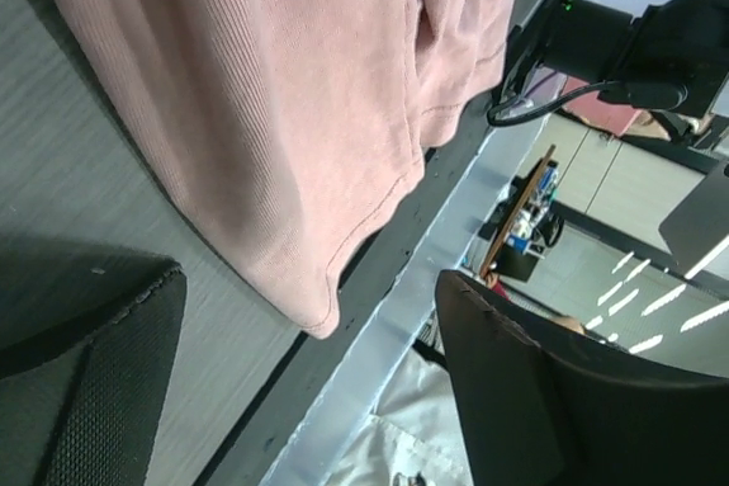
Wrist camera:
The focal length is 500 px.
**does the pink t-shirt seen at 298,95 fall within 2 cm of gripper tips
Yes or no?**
No

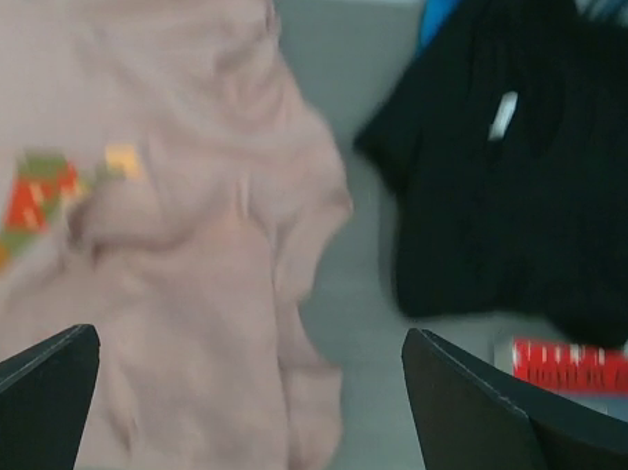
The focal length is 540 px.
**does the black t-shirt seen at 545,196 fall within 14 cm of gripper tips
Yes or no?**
No

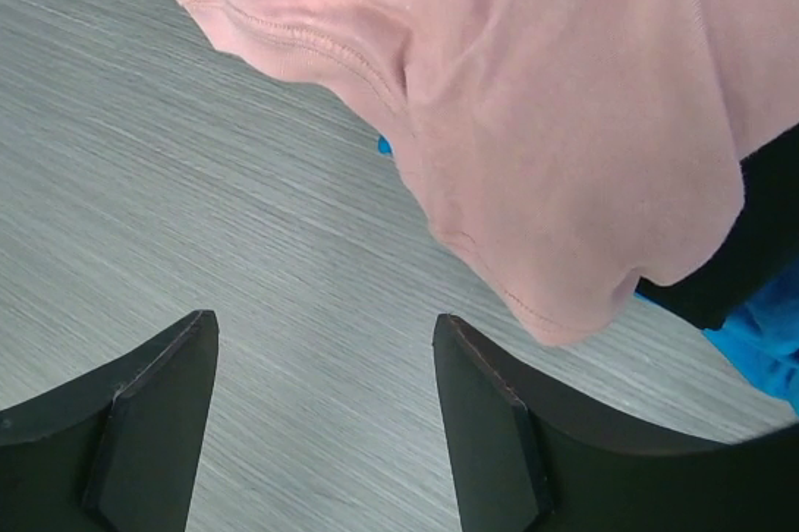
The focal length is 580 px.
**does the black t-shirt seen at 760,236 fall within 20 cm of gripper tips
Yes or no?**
Yes

